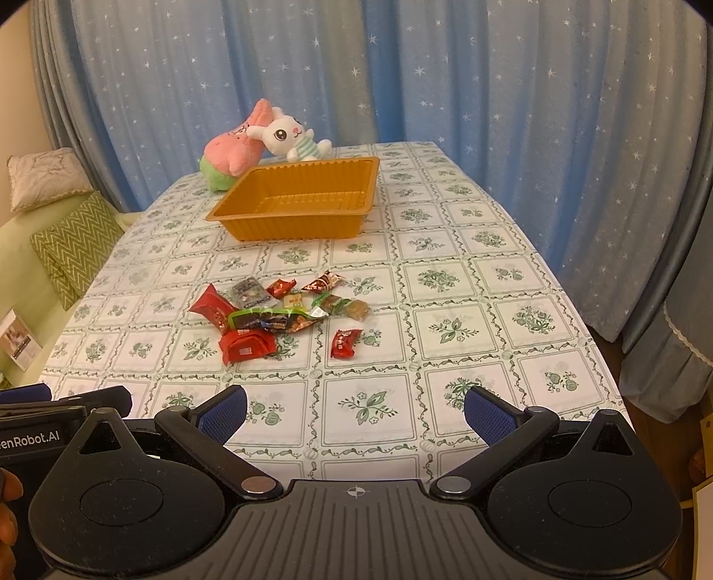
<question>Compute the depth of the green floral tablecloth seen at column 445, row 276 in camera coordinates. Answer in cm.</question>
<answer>I'd say 42.7 centimetres.</answer>
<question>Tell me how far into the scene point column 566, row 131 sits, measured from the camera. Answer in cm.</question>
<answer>I'd say 71.0 centimetres.</answer>
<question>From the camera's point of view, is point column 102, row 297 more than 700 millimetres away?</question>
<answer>Nope</answer>
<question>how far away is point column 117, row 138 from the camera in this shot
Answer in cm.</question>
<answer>Depth: 106.8 centimetres.</answer>
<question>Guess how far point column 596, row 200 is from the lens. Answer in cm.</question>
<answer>It's 91.0 centimetres away.</answer>
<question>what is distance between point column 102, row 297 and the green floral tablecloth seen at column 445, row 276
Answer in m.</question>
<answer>Around 0.583 metres.</answer>
